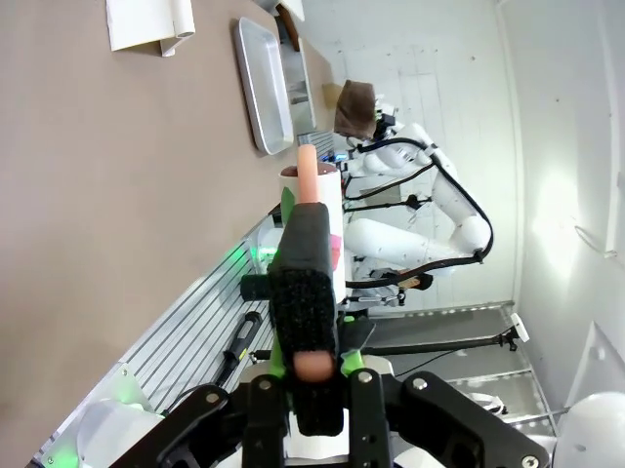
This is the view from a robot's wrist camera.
the cloth at [354, 117], width
(A) 0.10m
(B) 0.15m
(C) 0.23m
=> A
